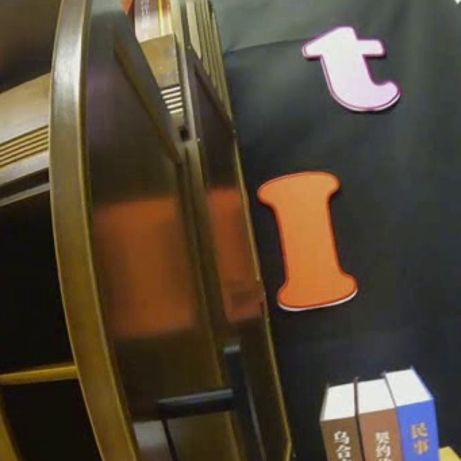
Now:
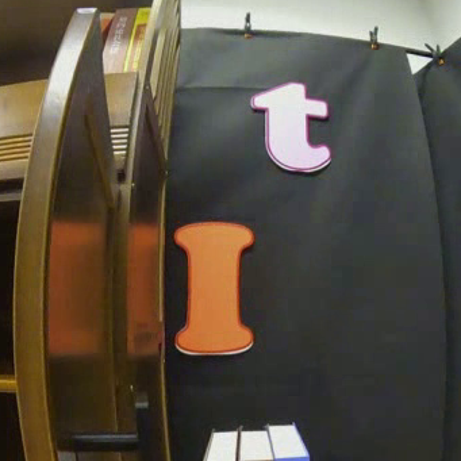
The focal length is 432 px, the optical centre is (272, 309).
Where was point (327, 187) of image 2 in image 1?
[403, 122]
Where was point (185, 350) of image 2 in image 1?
[289, 307]
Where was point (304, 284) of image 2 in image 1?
[402, 224]
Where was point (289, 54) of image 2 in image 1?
[327, 2]
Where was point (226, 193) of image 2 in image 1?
[301, 144]
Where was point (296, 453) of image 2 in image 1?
[419, 398]
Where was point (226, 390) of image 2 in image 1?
[337, 341]
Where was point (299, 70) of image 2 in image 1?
[342, 15]
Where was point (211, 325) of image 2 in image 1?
[312, 277]
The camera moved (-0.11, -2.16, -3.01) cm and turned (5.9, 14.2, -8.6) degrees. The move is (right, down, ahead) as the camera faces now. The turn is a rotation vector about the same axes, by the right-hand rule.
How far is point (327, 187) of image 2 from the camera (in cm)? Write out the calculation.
Same point in image 1: (403, 122)
Lens distortion: too large to triangulate
Depth ~ 100.6 cm
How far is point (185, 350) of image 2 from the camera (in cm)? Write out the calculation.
Same point in image 1: (289, 307)
Lens distortion: too large to triangulate
Depth ~ 92.9 cm
